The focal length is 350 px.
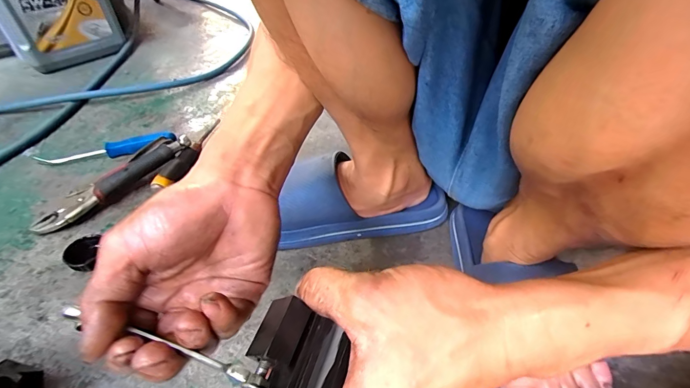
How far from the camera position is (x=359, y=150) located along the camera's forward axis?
357 mm

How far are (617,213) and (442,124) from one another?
15.3 centimetres

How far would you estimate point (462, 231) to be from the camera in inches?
16.54

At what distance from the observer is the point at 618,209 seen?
15.9 cm

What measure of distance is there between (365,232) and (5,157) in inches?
22.54

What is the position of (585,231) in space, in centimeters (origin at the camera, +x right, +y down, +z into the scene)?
(14.6, 2.3, 20.1)

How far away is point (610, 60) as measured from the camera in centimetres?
10.9

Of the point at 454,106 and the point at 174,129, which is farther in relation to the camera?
the point at 174,129

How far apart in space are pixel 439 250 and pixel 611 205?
278mm

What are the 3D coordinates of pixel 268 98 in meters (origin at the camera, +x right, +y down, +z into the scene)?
(-0.061, -0.077, 0.288)

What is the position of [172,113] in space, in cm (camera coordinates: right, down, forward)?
(-32.6, -15.3, 68.2)

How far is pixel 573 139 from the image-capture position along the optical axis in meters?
0.14

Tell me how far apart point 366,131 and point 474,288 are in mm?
202

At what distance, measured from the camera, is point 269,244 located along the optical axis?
0.763 ft

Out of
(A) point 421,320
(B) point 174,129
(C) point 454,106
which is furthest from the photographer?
(B) point 174,129

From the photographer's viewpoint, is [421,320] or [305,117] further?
[305,117]

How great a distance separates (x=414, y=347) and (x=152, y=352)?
0.13 m

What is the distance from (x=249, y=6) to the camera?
7.177 ft

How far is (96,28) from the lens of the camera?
81.4 cm

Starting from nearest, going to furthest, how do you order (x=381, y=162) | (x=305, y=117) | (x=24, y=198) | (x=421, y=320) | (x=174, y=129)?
1. (x=421, y=320)
2. (x=305, y=117)
3. (x=381, y=162)
4. (x=24, y=198)
5. (x=174, y=129)

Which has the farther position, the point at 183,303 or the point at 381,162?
the point at 381,162

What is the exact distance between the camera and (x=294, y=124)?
0.960 feet

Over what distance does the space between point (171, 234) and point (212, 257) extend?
0.03 m
